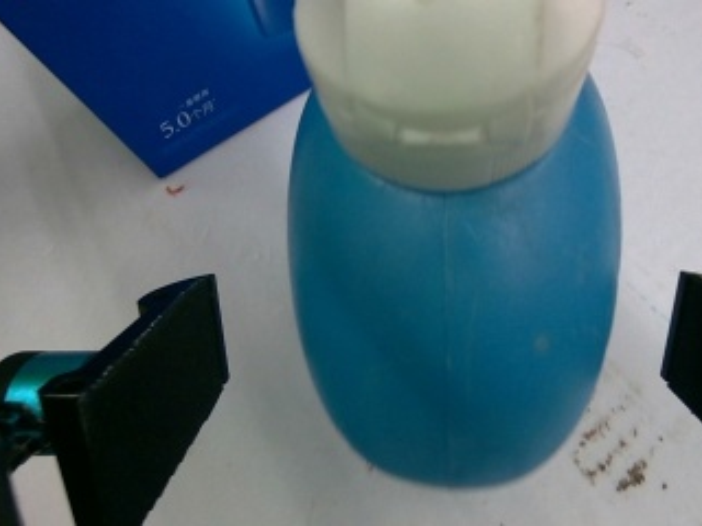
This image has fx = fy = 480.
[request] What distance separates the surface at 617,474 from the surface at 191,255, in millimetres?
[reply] around 230 mm
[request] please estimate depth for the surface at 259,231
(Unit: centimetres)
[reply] around 26.5 cm
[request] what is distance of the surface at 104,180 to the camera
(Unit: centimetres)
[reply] around 30.0 cm
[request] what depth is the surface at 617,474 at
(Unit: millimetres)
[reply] around 187 mm
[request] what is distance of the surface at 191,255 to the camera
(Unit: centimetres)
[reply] around 26.8 cm
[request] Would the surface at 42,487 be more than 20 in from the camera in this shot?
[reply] no
